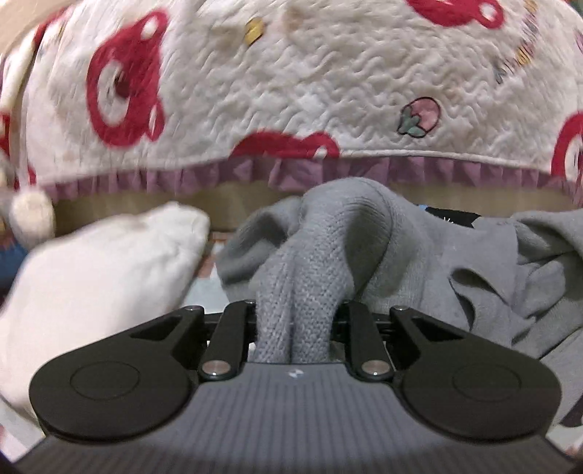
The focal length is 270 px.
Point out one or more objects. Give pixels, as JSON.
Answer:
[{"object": "grey sweater", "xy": [328, 236]}]

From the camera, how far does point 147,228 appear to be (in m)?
0.354

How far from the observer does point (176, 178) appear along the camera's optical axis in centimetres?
40.2

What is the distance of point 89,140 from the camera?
39.8 cm

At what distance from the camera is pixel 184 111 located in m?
0.359

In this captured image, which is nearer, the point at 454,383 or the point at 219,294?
the point at 454,383

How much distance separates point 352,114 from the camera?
0.375 metres

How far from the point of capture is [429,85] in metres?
0.338

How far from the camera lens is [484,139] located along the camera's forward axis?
14.55 inches

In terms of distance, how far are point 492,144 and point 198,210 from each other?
20.59 inches

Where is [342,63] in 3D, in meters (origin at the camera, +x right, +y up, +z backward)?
(0.068, 0.237, -0.338)

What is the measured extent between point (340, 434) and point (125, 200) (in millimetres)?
538

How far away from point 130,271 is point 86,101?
0.362 meters

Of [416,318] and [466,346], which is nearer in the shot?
[466,346]

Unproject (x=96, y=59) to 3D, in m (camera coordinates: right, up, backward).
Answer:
(-0.367, 0.310, -0.325)

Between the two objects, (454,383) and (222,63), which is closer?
(454,383)

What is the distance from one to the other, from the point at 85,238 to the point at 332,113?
1.358 feet

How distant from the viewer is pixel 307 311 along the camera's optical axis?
93 millimetres
